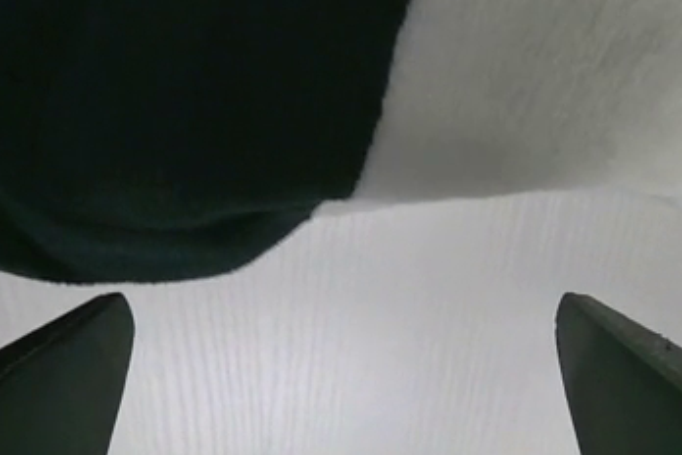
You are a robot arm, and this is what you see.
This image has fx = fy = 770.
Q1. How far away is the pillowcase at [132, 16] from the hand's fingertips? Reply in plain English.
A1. Around 78 mm, I'd say.

